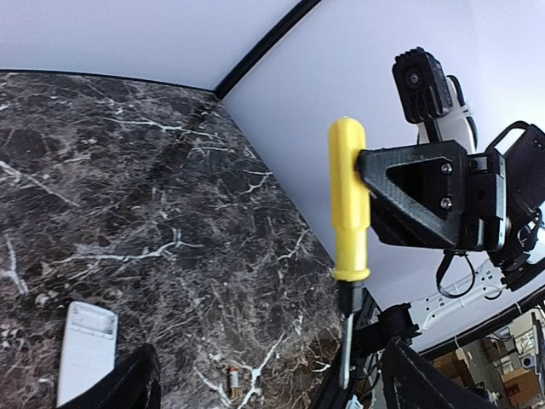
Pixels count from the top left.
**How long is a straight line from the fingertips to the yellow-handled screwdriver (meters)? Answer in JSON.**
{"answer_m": 0.080}

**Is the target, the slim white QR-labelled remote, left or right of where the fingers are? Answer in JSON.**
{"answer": "left"}

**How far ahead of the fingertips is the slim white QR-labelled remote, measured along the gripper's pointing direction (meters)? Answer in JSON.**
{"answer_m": 0.079}

